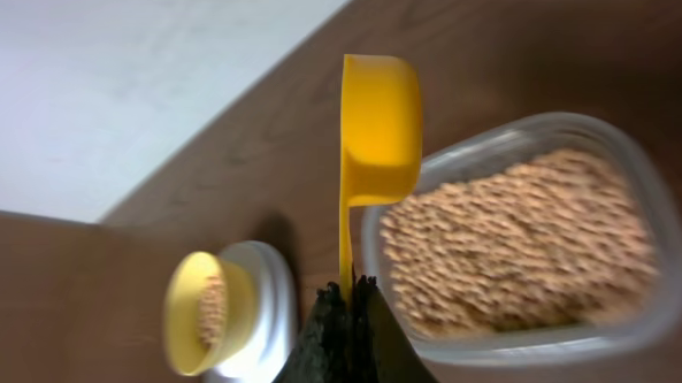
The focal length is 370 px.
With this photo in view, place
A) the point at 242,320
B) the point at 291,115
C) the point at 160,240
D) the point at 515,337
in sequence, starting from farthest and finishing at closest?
the point at 160,240 → the point at 291,115 → the point at 242,320 → the point at 515,337

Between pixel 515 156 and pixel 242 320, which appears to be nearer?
pixel 515 156

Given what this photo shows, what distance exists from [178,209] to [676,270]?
0.67m

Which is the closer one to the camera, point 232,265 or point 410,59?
point 410,59

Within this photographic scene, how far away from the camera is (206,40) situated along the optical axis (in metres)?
0.49

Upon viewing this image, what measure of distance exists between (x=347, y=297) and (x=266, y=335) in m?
0.31

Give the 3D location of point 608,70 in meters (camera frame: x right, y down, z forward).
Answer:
(0.177, -0.080, 0.244)

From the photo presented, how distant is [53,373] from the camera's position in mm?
875

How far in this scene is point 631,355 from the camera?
205mm

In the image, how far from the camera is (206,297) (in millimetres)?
422

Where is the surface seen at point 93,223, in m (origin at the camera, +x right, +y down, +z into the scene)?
(-0.690, 0.090, 1.031)

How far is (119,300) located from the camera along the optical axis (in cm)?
76.8

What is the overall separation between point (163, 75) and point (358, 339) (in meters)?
0.58

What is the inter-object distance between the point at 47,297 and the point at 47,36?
0.73 metres

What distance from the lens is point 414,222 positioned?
0.26 m

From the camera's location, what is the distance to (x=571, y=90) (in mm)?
257

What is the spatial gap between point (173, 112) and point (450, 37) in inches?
18.65

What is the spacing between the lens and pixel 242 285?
0.37 m

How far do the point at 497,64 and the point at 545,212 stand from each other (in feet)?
0.47

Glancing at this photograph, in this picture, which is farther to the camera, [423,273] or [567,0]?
[567,0]

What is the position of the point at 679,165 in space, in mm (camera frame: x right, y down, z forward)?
(190, -15, 209)

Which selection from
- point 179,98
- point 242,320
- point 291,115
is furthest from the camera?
point 179,98

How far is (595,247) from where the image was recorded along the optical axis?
193 millimetres
